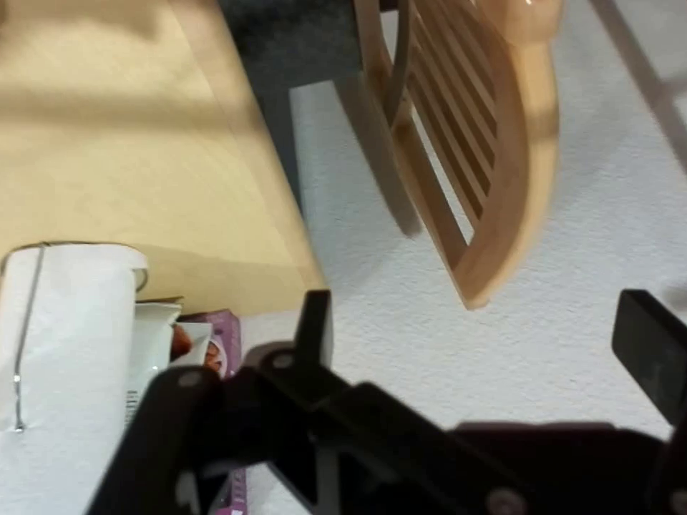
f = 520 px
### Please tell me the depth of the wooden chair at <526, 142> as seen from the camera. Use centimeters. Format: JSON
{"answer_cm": 40.6}

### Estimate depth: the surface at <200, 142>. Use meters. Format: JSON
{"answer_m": 0.509}

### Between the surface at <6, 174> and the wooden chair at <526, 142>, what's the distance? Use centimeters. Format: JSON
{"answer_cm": 47.2}

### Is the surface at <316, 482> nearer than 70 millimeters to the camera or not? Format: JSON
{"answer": false}

